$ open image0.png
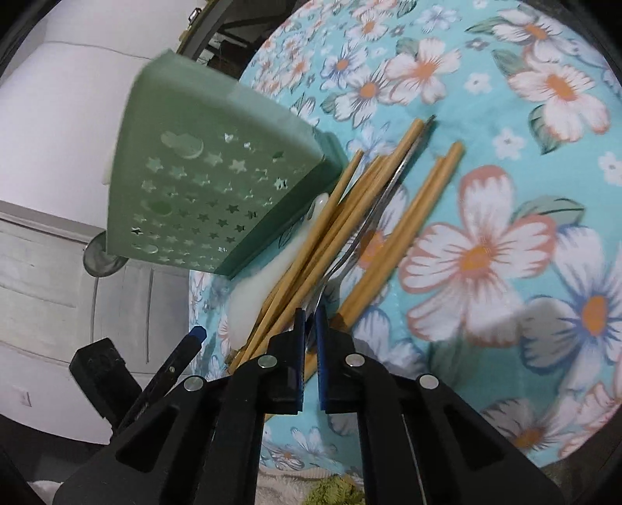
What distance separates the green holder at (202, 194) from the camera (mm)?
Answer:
143
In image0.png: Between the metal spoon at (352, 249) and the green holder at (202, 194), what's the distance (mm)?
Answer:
102
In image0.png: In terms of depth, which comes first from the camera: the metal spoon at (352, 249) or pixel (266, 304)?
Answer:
metal spoon at (352, 249)
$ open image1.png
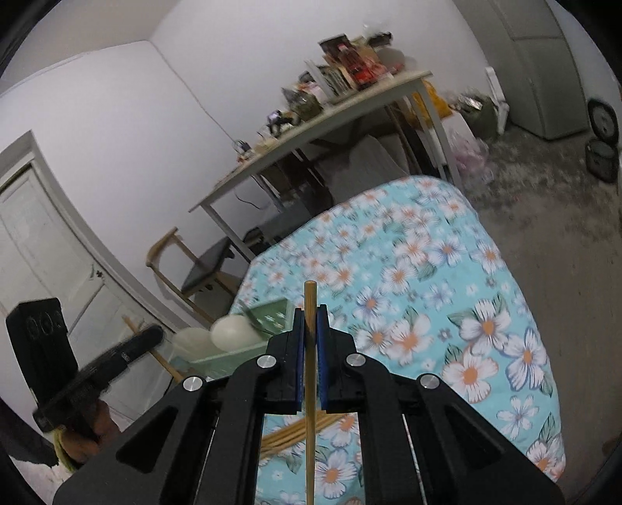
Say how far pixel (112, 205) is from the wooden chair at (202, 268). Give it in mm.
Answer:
760
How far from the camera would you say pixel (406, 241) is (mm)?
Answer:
401
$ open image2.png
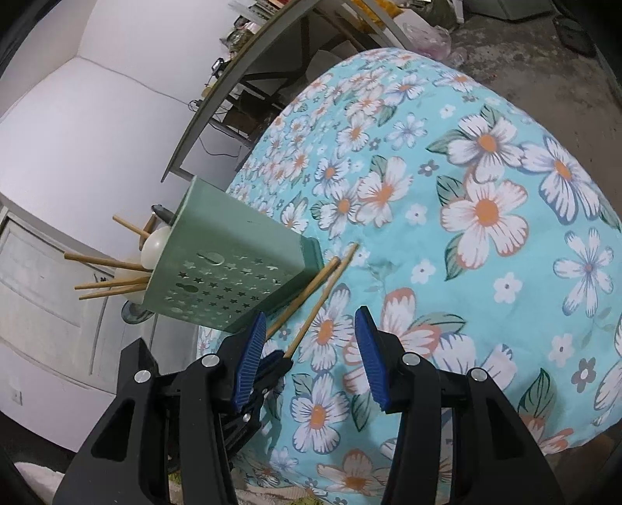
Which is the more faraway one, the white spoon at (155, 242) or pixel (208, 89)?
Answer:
pixel (208, 89)
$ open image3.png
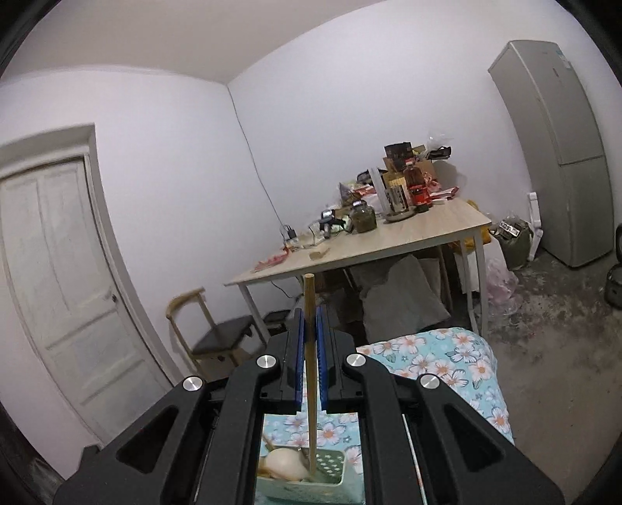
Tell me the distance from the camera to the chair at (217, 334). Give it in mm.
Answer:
1362
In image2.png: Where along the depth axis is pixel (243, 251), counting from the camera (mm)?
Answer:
191
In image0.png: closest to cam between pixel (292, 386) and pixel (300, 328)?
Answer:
pixel (292, 386)
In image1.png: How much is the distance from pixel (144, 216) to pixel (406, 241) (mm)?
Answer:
1576
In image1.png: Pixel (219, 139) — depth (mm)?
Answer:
2056
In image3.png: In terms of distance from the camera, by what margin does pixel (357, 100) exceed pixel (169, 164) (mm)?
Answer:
248
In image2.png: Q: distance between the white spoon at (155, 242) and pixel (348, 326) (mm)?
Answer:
192
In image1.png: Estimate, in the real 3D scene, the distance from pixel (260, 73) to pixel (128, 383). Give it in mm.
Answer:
2652
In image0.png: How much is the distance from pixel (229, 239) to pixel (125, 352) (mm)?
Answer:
1558
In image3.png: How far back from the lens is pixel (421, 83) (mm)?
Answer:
1459
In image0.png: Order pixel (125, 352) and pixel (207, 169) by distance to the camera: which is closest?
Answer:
pixel (207, 169)
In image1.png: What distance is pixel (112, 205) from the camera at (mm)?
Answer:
1119
